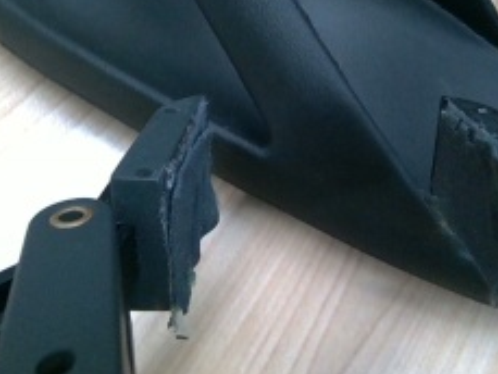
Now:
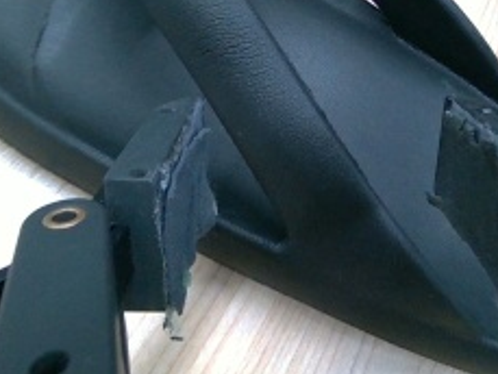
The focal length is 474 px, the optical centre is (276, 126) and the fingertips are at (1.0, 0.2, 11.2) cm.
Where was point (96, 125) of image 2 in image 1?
[98, 36]
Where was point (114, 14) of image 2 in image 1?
out of view
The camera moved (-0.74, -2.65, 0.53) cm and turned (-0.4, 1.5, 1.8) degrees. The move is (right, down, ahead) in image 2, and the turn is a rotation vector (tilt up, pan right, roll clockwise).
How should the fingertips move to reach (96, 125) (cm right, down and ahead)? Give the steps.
Same point in image 1: (98, 36)
Lens distortion: small
Corrected for the turn = (98, 36) rotated by (0.4, -1.5, -1.8) degrees = (81, 38)
Parallax in y = 38 - 125 = -87 px
Pixels from centre = 38 - 126 = -88 px
Depth = (focal length × move down - pixels from centre × move ahead) / parallax = (474 × (-2.65) - (-88) × 0.53) / (-87) = (-1256.1 - (-46.64)) / (-87) = -1209.46 / (-87) = 13.9 cm
Right of the camera = (x - centre x) × depth / focal length = (96 - 276) × 13.9 / 474 = -5.3 cm
Down from the camera = (y - centre y) × depth / focal length = (125 - 126) × 13.9 / 474 = 0.0 cm
Offset = (right, down, depth) - fingertips = (-5.3, 0.0, 13.9) - (1.0, 0.2, 11.2) = (-6.3, -0.2, 2.7) cm
Is that point where the fingertips would close? no
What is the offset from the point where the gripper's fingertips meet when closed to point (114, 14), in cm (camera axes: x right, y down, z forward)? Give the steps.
Same point in image 1: out of view, so can't triangulate
Depth ≈ 15.9 cm
Right of the camera = (x - centre x) × depth / focal length = (114 - 276) × 15.9 / 474 = -5.4 cm
Down from the camera = (y - centre y) × depth / focal length = (14 - 126) × 15.9 / 474 = -3.8 cm
Offset = (right, down, depth) - fingertips = (-5.4, -3.8, 15.9) - (1.0, 0.2, 11.2) = (-6.4, -4.0, 4.7) cm
Is that point where the fingertips would close? no
